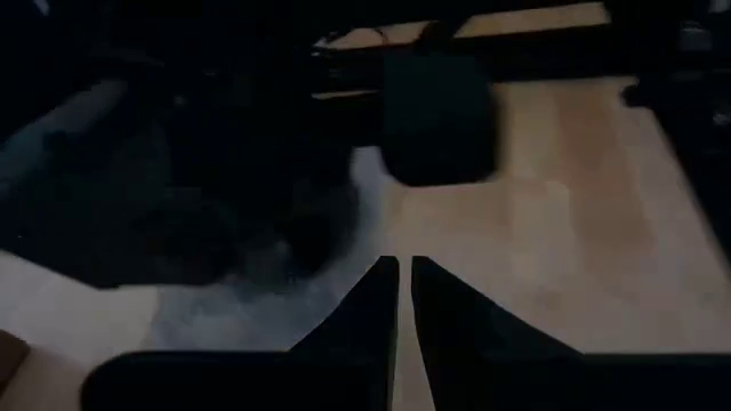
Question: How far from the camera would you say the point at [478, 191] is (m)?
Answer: 0.300m.

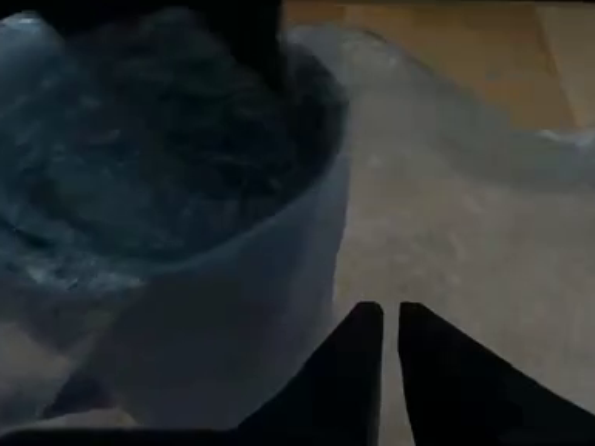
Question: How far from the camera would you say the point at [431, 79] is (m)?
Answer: 0.284m.

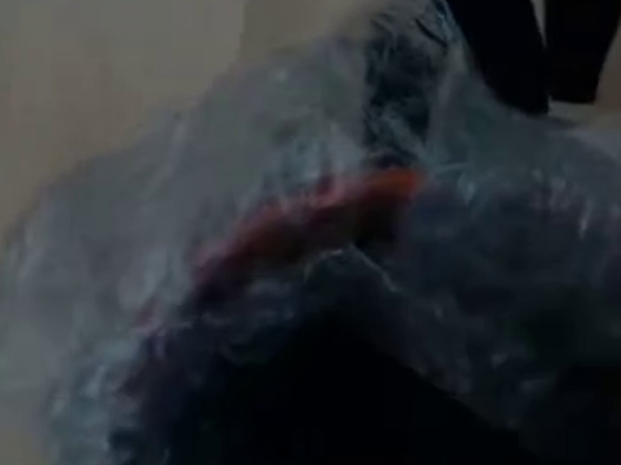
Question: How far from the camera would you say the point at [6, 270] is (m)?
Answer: 0.165m.

